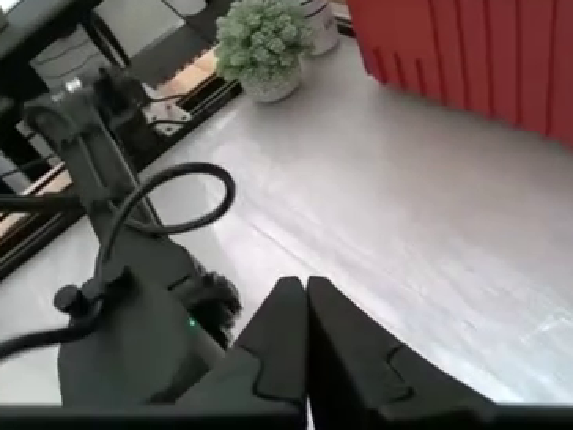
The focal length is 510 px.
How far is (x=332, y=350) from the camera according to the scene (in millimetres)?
76

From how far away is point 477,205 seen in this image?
1.800 feet

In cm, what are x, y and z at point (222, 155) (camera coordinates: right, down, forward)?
(-9.6, -8.8, 75.1)

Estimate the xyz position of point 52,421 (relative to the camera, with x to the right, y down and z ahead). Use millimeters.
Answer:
(-15, 14, 32)

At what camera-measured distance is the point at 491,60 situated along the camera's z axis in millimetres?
535

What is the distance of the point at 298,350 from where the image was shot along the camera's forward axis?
7.1 cm

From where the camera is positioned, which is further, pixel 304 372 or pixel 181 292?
pixel 181 292

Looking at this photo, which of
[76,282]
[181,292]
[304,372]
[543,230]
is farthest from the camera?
[76,282]

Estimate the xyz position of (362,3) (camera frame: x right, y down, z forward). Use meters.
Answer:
(0.092, -0.257, 0.626)

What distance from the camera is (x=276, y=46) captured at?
0.76 meters

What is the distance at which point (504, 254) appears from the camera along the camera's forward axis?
0.50m

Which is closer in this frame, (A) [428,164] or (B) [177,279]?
(B) [177,279]

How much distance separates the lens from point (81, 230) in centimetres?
76.6

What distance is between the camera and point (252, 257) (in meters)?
0.60

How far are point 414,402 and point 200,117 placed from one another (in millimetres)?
814

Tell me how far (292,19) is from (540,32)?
404 millimetres

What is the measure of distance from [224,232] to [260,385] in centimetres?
58.9

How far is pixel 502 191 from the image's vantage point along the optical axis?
1.805 ft

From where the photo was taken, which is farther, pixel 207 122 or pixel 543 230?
pixel 207 122

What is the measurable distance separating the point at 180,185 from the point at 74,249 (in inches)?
7.29

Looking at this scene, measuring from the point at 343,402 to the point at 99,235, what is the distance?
299mm

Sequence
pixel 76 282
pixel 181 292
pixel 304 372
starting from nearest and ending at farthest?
pixel 304 372
pixel 181 292
pixel 76 282

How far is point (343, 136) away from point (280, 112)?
0.423 ft
